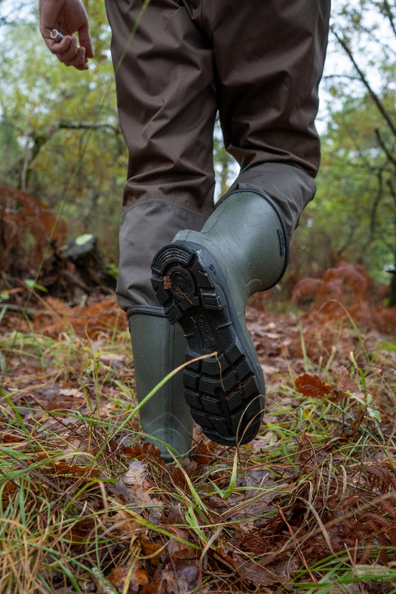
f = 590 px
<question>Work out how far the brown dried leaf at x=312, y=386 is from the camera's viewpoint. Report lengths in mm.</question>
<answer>1175</answer>
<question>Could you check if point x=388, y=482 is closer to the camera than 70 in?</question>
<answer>Yep.</answer>
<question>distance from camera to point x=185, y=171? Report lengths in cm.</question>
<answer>114.5</answer>
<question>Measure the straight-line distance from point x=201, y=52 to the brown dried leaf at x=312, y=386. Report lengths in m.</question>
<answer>0.689</answer>
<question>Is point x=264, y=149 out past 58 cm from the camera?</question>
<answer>Yep.</answer>
